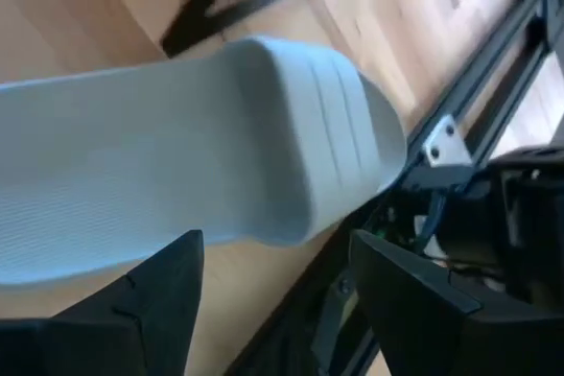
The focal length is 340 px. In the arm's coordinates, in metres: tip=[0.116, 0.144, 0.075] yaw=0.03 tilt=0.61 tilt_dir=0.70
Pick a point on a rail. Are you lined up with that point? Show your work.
Rail: at (460, 87)
Going straight down, the gripper lands at: (210, 226)
Gap right in the image ≈ 0.252 m
Gap up in the image ≈ 0.112 m
Image right, in the arm's axes = (cos(yaw), sin(yaw)) = (cos(0.03), sin(0.03)) = (1.000, 0.030)
Image up, in the arm's axes = (-sin(yaw), cos(yaw)) = (-0.030, 1.000)
Move = gap right · image right + gap up · image up = 0.252 · (1.000, 0.030) + 0.112 · (-0.030, 1.000) = (0.249, 0.120) m
Goal = tip + move = (0.116, 0.144) + (0.249, 0.120) = (0.365, 0.264) m
Distance to move = √(0.249² + 0.120²) = 0.276 m
Lined up (within 0.02 m)? 0.276 ≥ 0.02, so no
